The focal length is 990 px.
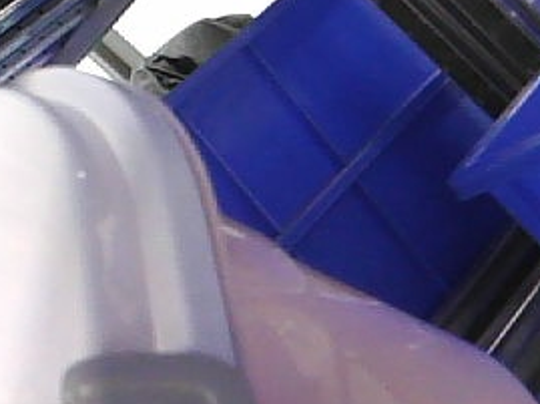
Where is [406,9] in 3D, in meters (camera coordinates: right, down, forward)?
(0.118, -0.169, 0.892)

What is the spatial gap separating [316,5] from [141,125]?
850 millimetres

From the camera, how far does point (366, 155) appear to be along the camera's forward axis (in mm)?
954

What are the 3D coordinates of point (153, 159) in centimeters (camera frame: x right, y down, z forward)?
(-1.6, -0.6, 13.8)

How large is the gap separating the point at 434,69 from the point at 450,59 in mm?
103

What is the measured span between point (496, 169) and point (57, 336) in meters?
0.536

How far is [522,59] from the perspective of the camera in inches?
33.93

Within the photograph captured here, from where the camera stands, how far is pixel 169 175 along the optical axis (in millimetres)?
136

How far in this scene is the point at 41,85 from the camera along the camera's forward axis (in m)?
0.150

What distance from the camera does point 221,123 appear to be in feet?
2.997

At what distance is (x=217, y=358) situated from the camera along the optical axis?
10.9cm

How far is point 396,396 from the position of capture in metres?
0.186

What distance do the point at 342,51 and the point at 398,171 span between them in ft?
0.421

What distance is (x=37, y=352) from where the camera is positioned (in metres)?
0.124

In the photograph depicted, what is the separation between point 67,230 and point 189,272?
0.065 feet

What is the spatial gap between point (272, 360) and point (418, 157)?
0.841 meters

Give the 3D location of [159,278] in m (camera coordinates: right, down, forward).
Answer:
(-0.013, 0.009, 0.121)

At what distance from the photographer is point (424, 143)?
975mm
